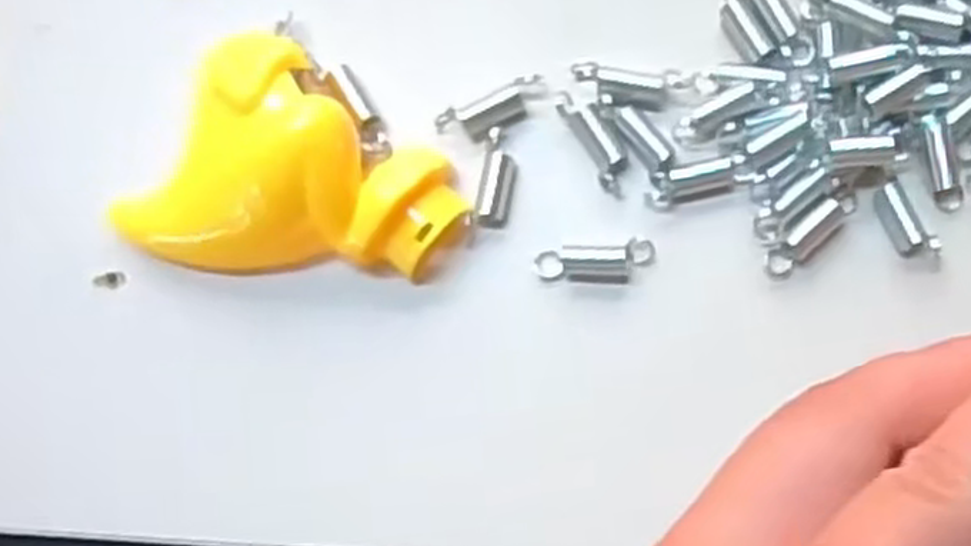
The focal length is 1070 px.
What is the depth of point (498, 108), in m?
0.256
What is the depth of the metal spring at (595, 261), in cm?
25.5
